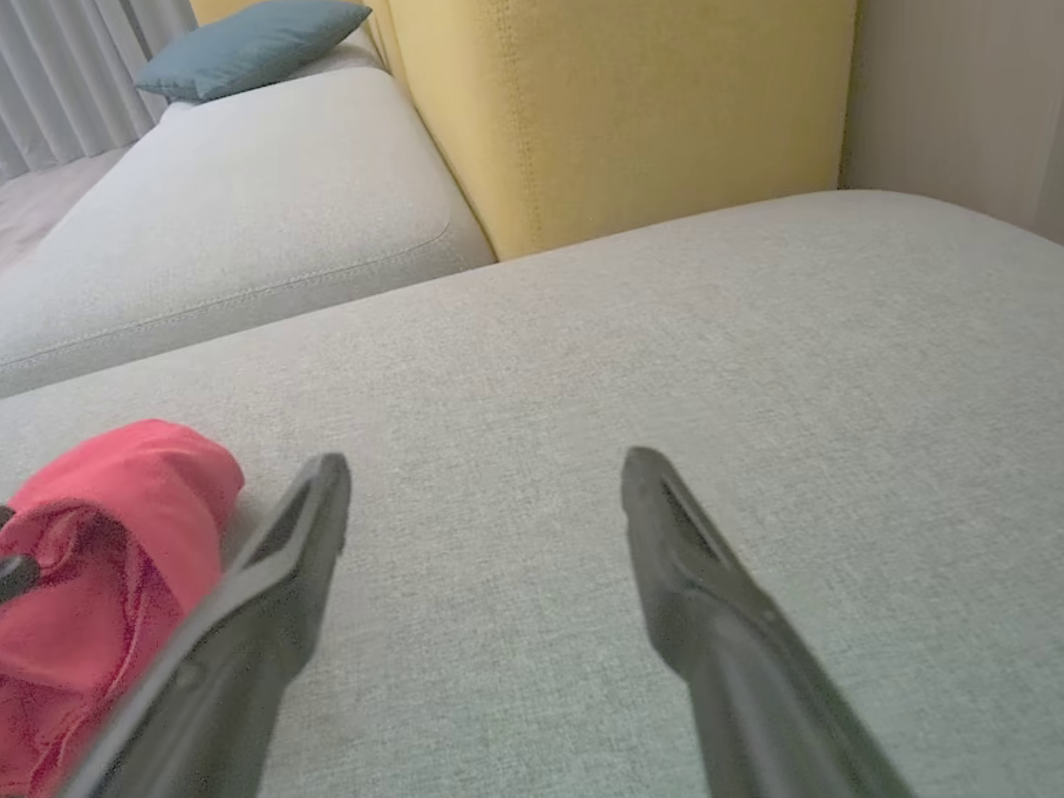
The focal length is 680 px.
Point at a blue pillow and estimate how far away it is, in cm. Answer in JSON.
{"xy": [234, 57], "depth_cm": 150.8}
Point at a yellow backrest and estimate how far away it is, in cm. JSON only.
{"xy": [613, 4], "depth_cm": 48.7}
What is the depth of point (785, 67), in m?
0.53
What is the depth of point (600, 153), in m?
0.55
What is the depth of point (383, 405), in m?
0.33
